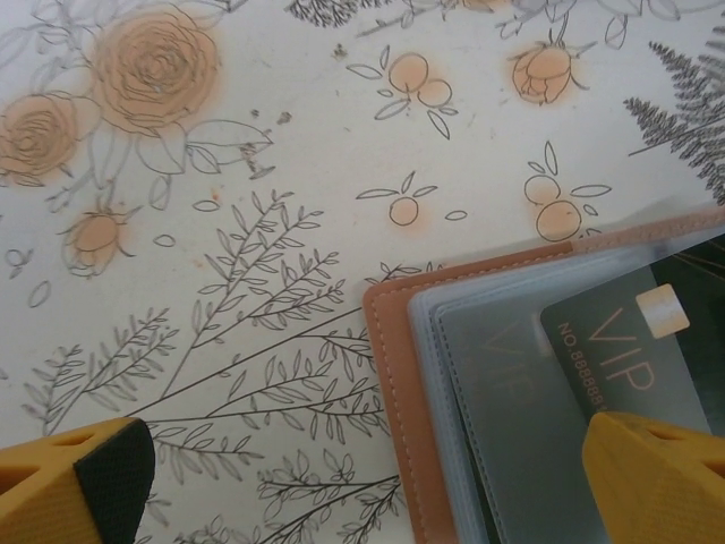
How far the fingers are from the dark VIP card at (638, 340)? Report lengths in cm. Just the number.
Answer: 6.8
